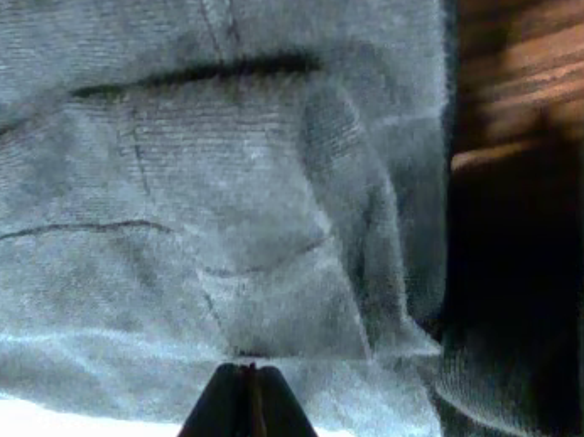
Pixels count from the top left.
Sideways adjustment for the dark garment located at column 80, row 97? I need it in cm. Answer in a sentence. The side-to-side move that centers the gripper on the dark garment located at column 80, row 97 is 2.2 centimeters to the left.
